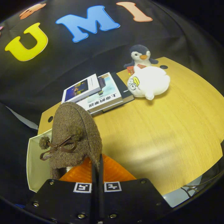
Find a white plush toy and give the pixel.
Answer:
[149, 82]

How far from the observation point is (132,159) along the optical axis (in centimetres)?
32.0

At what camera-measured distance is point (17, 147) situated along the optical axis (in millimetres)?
558

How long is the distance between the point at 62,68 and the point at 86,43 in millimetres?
267

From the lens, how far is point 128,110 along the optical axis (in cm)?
44.9

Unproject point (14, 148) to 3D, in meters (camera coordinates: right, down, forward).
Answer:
(-0.832, 0.363, 0.519)

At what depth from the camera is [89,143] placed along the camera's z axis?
0.125 meters

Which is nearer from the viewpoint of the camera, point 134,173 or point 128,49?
point 134,173

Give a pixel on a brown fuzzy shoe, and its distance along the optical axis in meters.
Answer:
(76, 136), 0.127 meters

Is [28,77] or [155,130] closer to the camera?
[155,130]

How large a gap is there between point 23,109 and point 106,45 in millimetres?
985

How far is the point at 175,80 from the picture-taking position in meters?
0.452

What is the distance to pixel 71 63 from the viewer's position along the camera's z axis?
0.605 metres

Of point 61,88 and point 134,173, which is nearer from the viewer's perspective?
point 134,173

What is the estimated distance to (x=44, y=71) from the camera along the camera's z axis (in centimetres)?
57.3

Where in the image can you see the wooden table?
(169,134)

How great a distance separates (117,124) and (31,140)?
37.6 centimetres

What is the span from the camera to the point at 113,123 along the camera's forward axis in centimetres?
43.2

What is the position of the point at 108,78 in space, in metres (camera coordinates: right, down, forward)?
(-0.015, -0.211, 0.540)

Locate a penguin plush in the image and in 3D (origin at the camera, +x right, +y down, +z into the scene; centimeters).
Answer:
(140,56), at (14.7, -30.2, 40.5)

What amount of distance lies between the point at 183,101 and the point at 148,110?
0.176 meters

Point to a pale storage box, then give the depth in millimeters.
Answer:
[35,161], 266 millimeters
